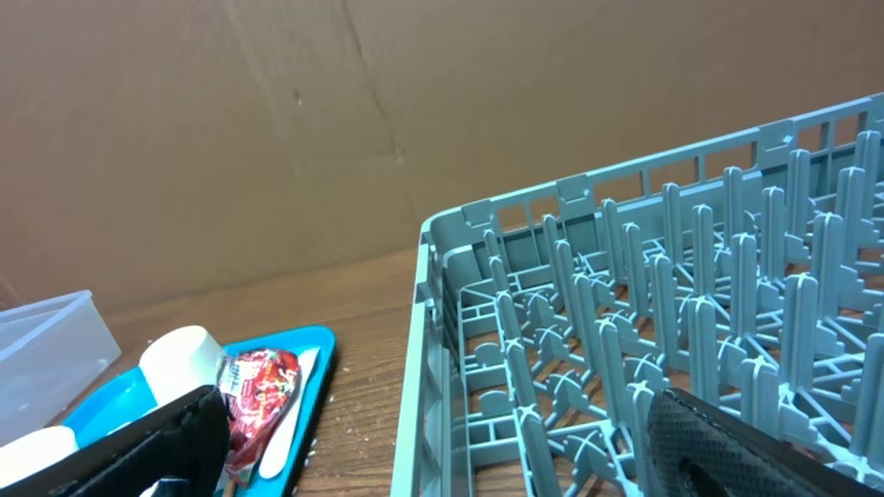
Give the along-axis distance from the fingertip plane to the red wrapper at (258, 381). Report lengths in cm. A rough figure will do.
Still 23 cm.
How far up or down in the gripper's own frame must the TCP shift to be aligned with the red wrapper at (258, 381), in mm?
It's 198 mm down in the gripper's frame.
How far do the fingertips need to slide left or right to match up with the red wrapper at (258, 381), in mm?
Should be 158 mm to the left.
